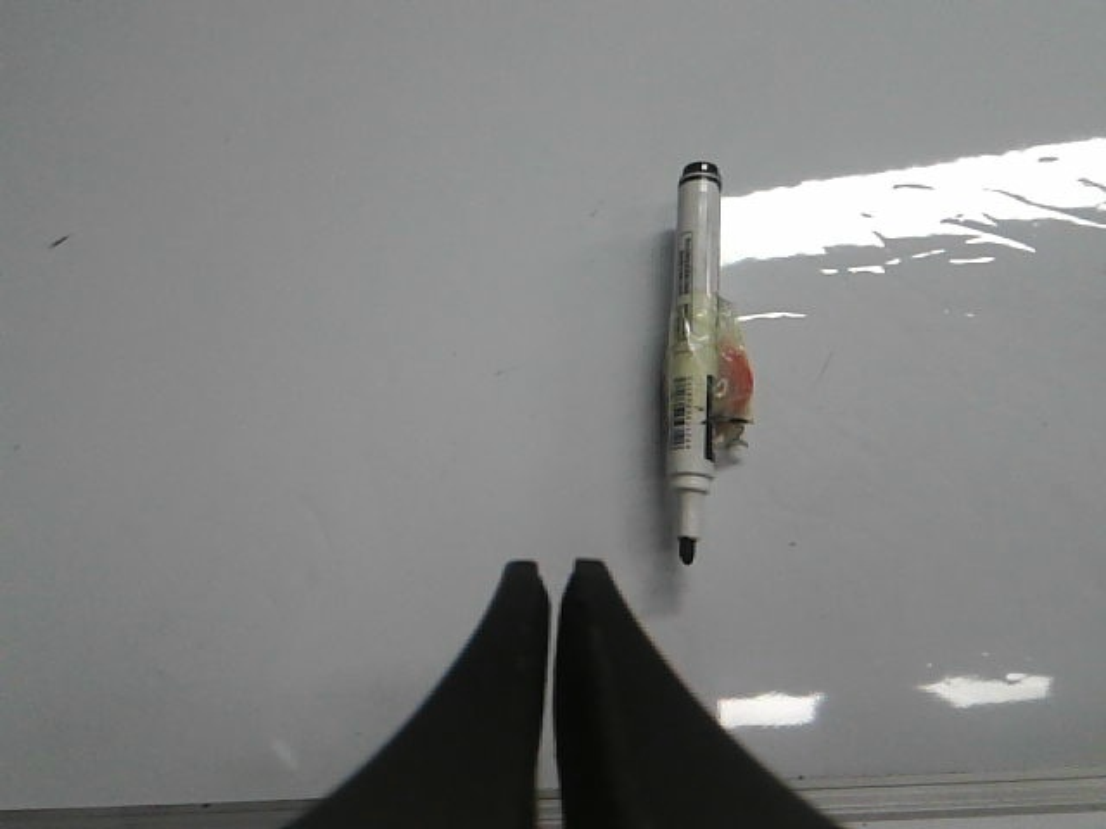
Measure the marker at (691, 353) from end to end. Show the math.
Actual size ≈ 13.6 cm
Edge pixels: (686, 563), (696, 163)
Size in the image = √((696 − 686)² + (563 − 163)²) = 400 px
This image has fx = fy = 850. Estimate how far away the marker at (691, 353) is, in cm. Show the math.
Distance = focal length × actual size / size in the image = 850 × 13.6 / 400 = 28.9 cm
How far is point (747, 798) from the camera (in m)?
0.065
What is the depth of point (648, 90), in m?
0.340
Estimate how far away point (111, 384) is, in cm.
31.5
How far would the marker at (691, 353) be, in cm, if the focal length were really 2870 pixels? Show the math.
Distance = focal length × actual size / size in the image = 2870 × 13.6 / 400 = 97.6 cm
